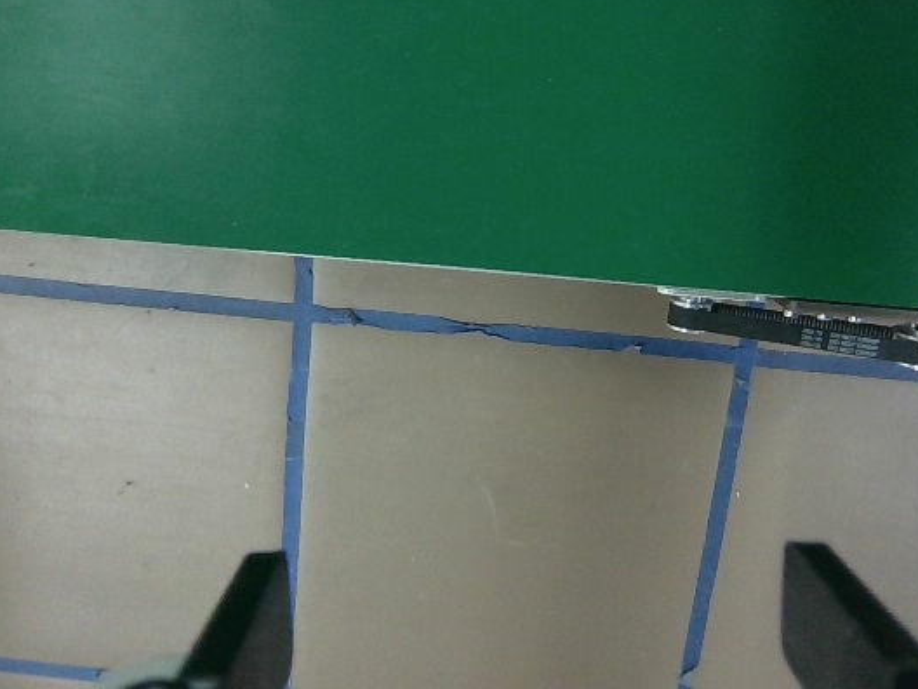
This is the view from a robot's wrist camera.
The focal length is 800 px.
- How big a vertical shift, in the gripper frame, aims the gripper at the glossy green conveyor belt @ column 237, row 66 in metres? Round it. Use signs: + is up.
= 0.13
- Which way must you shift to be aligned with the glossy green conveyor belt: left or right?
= left
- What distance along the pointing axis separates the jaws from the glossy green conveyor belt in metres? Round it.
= 0.19
